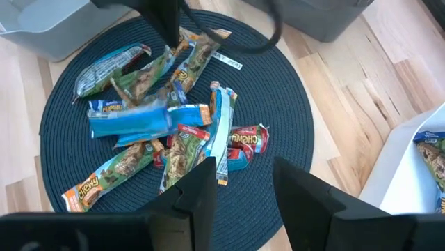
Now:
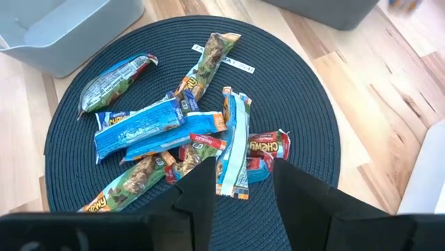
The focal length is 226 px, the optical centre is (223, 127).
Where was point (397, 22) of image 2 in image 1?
[376, 28]
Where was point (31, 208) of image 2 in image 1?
[27, 184]
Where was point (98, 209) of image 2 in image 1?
[91, 188]
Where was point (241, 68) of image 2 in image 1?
[230, 64]
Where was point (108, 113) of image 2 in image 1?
[101, 102]
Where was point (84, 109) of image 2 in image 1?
[79, 94]
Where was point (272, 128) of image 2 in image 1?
[253, 122]
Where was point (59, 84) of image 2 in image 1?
[54, 67]
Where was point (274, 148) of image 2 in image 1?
[253, 140]
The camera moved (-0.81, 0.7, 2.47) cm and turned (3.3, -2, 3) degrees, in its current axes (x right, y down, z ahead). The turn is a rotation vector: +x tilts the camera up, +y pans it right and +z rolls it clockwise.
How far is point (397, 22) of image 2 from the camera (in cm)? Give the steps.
Match in image 1: (376, 28)
Lens distortion: small
With the camera's turn undone = (376, 28) rotated by (-3.3, 2, -3) degrees = (379, 33)
Disparity in x = 379 - 397 = -18 px
Pixels from centre = 379 - 223 = 156 px
Depth = (focal length · move right - pixels from centre · move ahead) / disparity = (226 · (-0.81) - 156 · 2.47) / (-18) = (-183.06 - 385.32) / (-18) = -568.38 / (-18) = 31.6 cm
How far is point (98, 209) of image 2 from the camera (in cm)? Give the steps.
Match in image 1: (91, 188)
Lens distortion: small
With the camera's turn undone = (91, 188) rotated by (-3.3, 2, -3) degrees = (103, 208)
Disparity in x = 103 - 98 = 5 px, too small to triangulate
Estimated depth ≈ 25.2 cm
